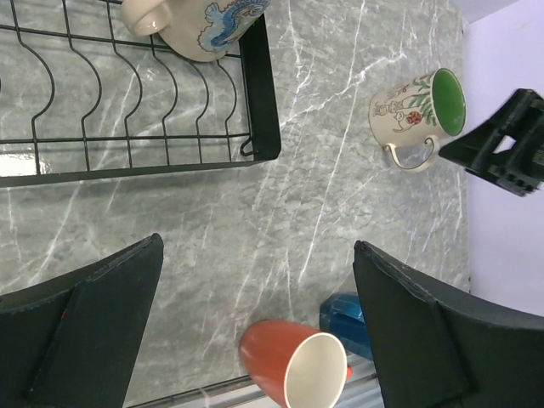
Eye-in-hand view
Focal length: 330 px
Give me the range from the camera to the spot at [70, 178]. [centimetres]
=> about 28.3 centimetres
Of the two, the spot at [146, 223] and the spot at [412, 284], which is closest to the camera?
=> the spot at [412, 284]
What's the camera depth reading for the spot at [68, 328] in centimetres?
=> about 8.2 centimetres
Along the viewing direction, how far away is the spot at [480, 110] in centimetres?
=> about 79.7 centimetres
Find the distance between the spot at [180, 370] and the camera. [centimetres]
=> about 34.6 centimetres
How much distance lies between the spot at [180, 370] and the spot at [146, 365], point to point in centimetres?
=> about 3.7 centimetres
distance camera the spot at [146, 365]
[centimetres]
=> about 32.6 centimetres
